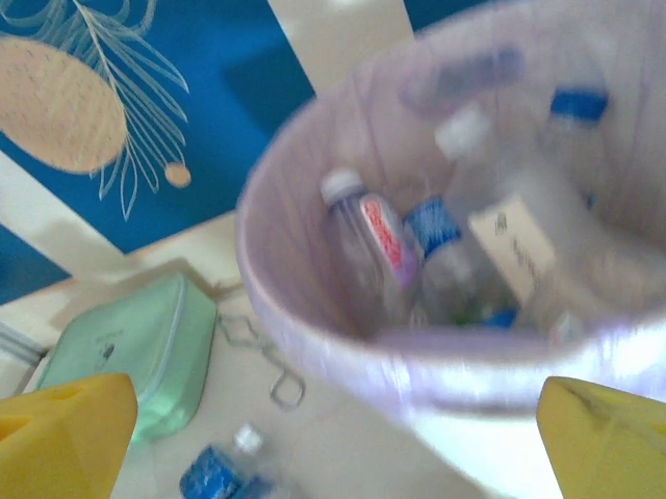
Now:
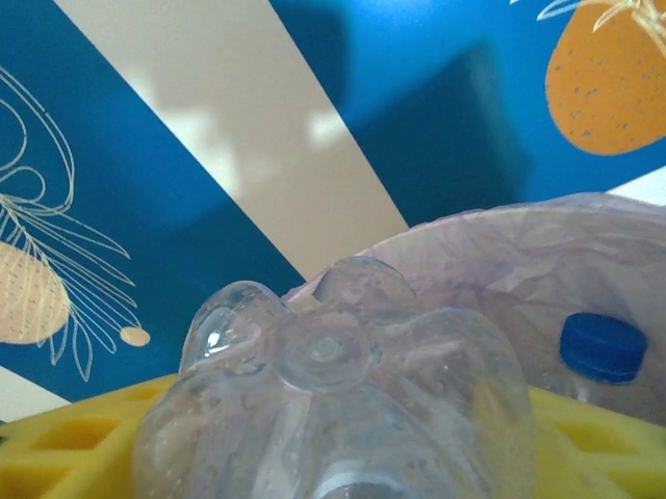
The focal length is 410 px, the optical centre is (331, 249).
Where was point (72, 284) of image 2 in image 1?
[132, 112]
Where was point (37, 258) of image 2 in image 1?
[106, 81]
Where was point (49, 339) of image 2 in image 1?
[101, 170]
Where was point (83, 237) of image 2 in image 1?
[151, 63]
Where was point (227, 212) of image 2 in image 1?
[281, 53]
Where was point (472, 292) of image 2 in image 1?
[492, 76]
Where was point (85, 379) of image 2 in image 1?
[126, 219]
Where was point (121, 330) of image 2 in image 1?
[166, 166]
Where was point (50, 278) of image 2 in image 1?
[114, 103]
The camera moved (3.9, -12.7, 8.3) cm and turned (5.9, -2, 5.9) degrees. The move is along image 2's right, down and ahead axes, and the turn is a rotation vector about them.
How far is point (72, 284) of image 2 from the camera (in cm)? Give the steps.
In image 1: (132, 112)
Lens distortion: small
Corrected for the turn = (132, 112) rotated by (-5.9, 2, -5.9) degrees = (144, 179)
Parallax in y = 179 - 284 = -105 px
Pixels from centre = 179 - 249 = -70 px
Depth = (focal length · move down - pixels from centre · move ahead) / parallax = (410 · (-12.7) - (-70) · 8.3) / (-105) = (-5207 - (-581)) / (-105) = -4626 / (-105) = 44.1 cm
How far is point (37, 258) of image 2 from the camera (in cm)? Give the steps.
In image 1: (106, 81)
Lens distortion: small
Corrected for the turn = (106, 81) rotated by (-5.9, 2, -5.9) degrees = (118, 153)
Parallax in y = 153 - 258 = -105 px
Pixels from centre = 153 - 249 = -96 px
Depth = (focal length · move down - pixels from centre · move ahead) / parallax = (410 · (-12.7) - (-96) · 8.3) / (-105) = (-5207 - (-796.8)) / (-105) = -4410.2 / (-105) = 42.0 cm
